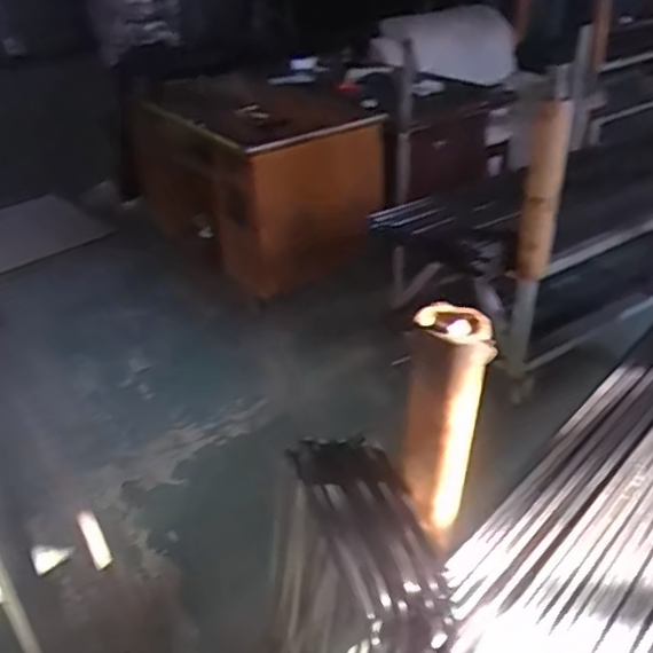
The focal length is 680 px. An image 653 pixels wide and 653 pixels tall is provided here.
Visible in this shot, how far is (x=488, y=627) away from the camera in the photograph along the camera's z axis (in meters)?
0.911

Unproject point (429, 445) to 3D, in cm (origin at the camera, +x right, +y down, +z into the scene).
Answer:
(13.6, 15.8, 90.4)

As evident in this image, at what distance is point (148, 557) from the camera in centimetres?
181.7

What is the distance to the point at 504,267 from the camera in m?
2.146

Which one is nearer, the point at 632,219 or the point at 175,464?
the point at 175,464

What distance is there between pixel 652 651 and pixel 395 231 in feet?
5.021

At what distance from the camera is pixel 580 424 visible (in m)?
1.258

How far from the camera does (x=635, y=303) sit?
103.14 inches

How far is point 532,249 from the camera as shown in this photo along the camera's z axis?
2066mm

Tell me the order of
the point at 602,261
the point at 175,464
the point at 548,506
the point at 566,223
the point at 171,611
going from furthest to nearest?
the point at 602,261 > the point at 566,223 > the point at 175,464 > the point at 171,611 > the point at 548,506

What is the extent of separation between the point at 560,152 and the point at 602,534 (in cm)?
113.8

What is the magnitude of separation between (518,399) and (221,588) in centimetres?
117.4

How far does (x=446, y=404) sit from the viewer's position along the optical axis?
2.837 feet

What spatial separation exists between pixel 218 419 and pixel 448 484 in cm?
138.7

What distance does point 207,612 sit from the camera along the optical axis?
1.837 m

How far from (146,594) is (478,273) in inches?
51.42

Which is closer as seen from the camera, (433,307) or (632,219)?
(433,307)

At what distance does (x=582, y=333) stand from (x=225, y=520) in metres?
1.377

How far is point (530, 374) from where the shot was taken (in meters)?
2.307

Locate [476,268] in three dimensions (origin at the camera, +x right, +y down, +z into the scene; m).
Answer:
(0.447, -0.173, 2.032)

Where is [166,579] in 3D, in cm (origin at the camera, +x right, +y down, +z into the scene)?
(-42.7, 67.4, 181.5)

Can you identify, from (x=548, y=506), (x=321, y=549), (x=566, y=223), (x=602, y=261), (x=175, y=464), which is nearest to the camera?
(x=548, y=506)

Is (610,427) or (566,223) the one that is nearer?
(610,427)
